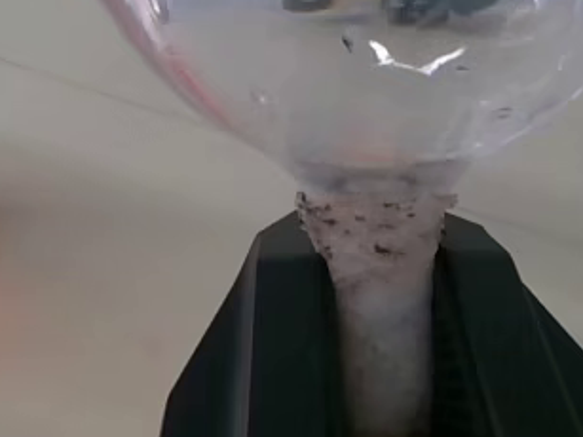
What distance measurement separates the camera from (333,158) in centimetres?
7.2

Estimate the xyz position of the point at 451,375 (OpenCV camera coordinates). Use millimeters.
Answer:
(14, 14, 67)

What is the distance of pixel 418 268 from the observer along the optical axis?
7.4 cm

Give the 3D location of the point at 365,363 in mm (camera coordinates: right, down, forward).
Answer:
(7, 14, 73)

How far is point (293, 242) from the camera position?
75 mm

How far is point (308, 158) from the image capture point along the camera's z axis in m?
0.073

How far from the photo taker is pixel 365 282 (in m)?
0.073

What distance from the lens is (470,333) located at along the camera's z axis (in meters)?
0.066

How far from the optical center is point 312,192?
0.073m

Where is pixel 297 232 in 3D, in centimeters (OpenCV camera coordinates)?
(0.1, 0.1, 7.7)

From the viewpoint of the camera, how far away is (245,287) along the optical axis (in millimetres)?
71

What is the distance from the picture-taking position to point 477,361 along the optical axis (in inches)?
2.53
